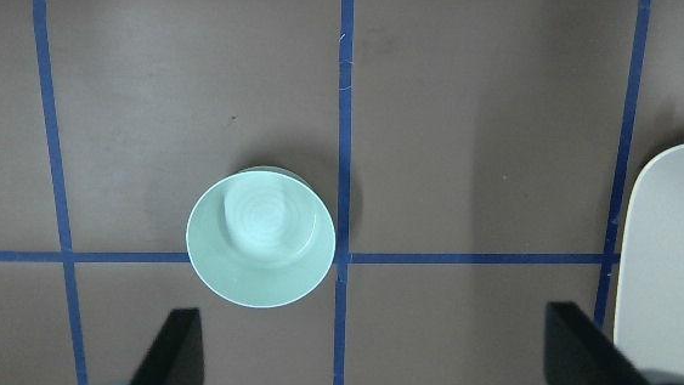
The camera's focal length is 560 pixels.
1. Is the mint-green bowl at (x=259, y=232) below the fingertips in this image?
no
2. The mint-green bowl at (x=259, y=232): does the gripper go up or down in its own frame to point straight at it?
down
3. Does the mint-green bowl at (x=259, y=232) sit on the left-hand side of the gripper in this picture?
yes
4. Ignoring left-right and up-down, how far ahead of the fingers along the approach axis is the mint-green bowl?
328mm
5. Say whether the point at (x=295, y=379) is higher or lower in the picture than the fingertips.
lower
